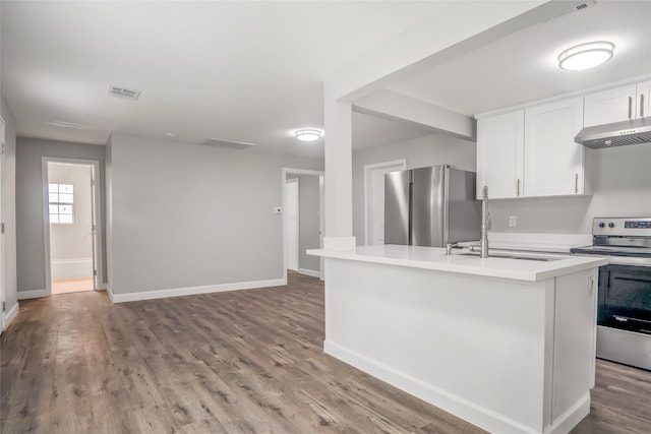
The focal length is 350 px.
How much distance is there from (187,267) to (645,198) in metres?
5.57

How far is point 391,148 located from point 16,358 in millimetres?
5052

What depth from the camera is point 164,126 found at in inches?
177

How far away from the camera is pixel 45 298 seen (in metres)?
5.27

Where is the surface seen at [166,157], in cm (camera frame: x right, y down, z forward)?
(-239, -90, 530)

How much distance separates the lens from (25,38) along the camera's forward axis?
2320 millimetres

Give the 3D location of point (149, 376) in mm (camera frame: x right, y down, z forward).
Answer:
(-1281, 1159, 2559)

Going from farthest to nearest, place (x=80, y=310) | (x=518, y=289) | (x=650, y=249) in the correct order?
1. (x=80, y=310)
2. (x=650, y=249)
3. (x=518, y=289)

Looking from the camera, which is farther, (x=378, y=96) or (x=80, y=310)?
(x=80, y=310)

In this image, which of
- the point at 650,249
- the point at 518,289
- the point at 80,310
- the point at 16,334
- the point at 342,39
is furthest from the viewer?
the point at 80,310

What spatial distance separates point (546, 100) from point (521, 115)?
0.26 metres

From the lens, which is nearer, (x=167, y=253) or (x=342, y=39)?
(x=342, y=39)

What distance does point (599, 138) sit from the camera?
2922 mm

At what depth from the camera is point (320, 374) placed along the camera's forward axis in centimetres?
257

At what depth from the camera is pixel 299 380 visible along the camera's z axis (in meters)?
2.47

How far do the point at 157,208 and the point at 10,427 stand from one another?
3.60 m

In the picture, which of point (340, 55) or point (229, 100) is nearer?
point (340, 55)

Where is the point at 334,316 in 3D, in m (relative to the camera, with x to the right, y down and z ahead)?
(0.07, 0.83, 2.94)

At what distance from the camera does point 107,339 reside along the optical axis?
337cm

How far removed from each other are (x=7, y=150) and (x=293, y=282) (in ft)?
14.3

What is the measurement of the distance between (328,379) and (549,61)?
2.84 metres

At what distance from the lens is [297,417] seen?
6.62 ft

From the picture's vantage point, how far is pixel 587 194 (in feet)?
11.0
